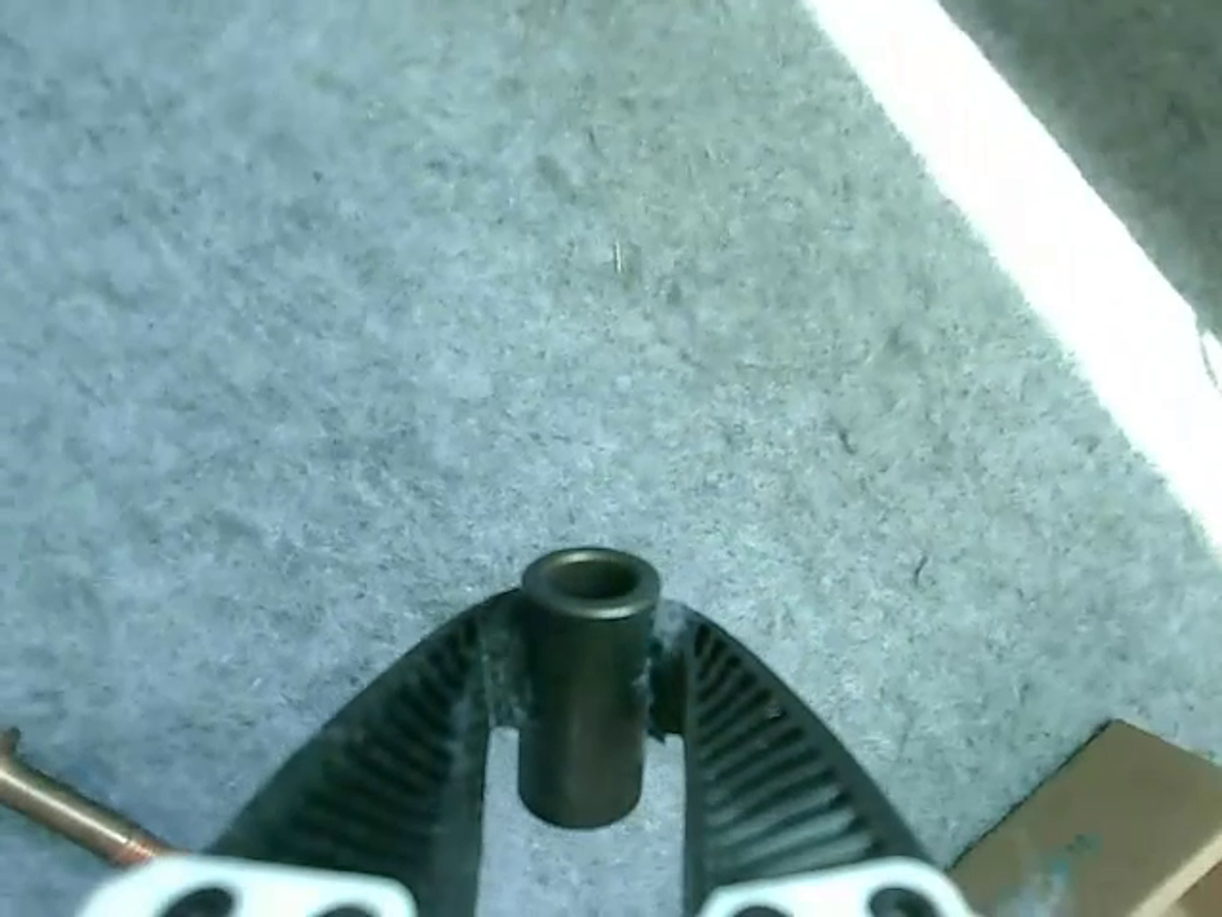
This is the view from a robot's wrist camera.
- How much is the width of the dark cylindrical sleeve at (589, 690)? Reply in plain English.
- About 0.018 meters across.
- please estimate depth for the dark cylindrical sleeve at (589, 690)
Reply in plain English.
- Close to 0.114 meters.
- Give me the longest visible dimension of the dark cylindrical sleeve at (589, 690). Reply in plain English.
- It's 0.039 meters long.
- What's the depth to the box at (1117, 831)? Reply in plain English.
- It's roughly 0.212 meters from the lens.
